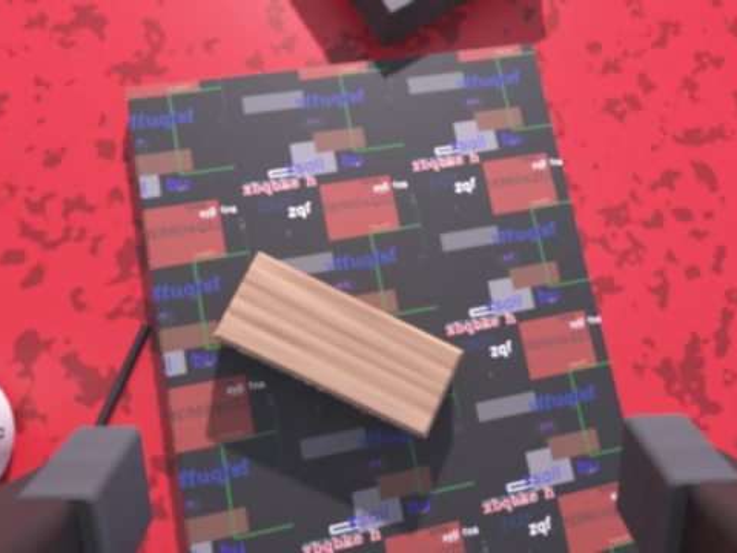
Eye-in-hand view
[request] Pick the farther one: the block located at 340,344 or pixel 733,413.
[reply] pixel 733,413
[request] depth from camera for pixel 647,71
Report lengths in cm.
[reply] about 29.0 cm
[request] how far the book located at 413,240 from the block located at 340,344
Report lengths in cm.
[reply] about 5.5 cm
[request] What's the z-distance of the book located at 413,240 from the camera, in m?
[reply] about 0.252 m
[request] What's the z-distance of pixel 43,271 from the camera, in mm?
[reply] about 250 mm
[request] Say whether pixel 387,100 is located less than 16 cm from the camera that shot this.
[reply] no
